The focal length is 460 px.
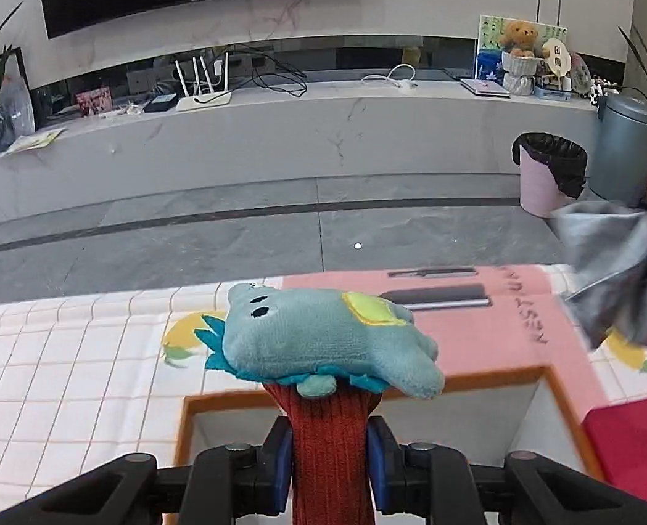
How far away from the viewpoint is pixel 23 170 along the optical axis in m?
1.52

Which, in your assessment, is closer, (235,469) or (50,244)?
(235,469)

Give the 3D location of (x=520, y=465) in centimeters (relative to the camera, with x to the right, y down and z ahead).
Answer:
(4.3, 4.3, 8.5)

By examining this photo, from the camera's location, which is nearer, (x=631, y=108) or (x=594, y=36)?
(x=631, y=108)

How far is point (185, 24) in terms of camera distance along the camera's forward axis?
1.53 m

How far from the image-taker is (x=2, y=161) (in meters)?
1.49

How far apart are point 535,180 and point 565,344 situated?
1.10 m

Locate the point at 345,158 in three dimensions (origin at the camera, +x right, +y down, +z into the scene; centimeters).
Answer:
(7.5, -37.3, 161.6)

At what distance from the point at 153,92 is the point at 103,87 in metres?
0.23

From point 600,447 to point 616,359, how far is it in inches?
9.39

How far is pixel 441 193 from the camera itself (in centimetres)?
153.0

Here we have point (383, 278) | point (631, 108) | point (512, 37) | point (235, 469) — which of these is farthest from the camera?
point (512, 37)

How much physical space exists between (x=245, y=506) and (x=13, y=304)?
549 millimetres

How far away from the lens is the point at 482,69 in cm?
165.5

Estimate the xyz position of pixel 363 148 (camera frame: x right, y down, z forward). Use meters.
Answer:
(0.140, -0.406, 1.597)

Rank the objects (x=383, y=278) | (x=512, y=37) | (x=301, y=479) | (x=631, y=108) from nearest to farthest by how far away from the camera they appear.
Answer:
(x=301, y=479) → (x=383, y=278) → (x=631, y=108) → (x=512, y=37)

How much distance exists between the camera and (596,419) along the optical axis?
7.86 inches

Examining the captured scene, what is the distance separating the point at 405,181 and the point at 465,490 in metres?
1.60

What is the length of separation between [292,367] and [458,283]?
1.204ft

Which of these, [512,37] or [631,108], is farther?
[512,37]

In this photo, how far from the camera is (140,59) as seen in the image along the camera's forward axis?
1.59 metres

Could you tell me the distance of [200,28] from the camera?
154.1 centimetres

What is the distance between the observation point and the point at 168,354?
1.341 ft
